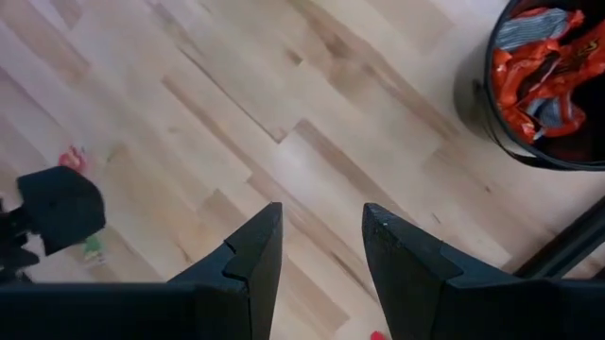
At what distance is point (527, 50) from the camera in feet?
0.816

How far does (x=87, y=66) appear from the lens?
0.372 meters

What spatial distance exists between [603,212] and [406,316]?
0.351m

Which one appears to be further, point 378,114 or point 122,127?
point 122,127

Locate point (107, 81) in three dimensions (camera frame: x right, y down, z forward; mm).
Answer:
(-234, -106, 370)

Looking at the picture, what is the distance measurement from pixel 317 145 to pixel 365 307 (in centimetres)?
19.3

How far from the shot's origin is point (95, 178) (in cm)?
38.3

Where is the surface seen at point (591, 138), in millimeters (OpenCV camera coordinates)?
(252, -26, 263)

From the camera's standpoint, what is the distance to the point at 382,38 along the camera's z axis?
32.6cm

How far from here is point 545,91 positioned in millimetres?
275

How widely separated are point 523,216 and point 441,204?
0.083 metres

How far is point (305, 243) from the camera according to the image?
0.354 metres

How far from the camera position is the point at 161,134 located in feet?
1.204

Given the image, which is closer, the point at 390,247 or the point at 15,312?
the point at 15,312

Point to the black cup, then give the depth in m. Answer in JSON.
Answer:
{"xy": [554, 85], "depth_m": 0.269}

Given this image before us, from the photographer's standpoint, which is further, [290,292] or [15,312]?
[290,292]

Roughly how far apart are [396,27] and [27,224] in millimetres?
396

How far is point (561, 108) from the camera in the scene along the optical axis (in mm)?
279
